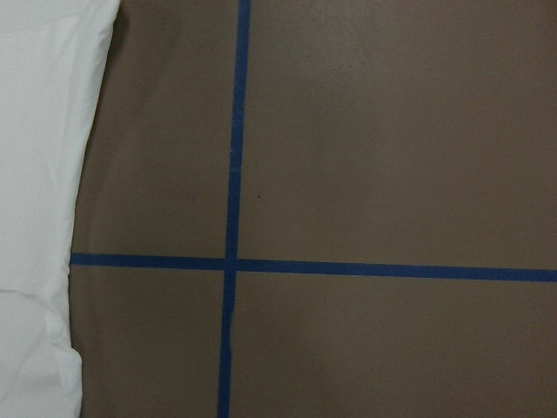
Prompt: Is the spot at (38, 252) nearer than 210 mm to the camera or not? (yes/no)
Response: no

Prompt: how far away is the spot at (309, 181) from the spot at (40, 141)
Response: roughly 222 mm

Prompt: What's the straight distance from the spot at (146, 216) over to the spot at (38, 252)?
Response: roughly 91 mm

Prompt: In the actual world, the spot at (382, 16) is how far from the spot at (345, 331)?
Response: roughly 261 mm

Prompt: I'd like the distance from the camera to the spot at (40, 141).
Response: roughly 327 mm

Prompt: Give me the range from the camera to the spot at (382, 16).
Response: roughly 332 mm

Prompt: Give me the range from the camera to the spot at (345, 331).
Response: roughly 331 mm

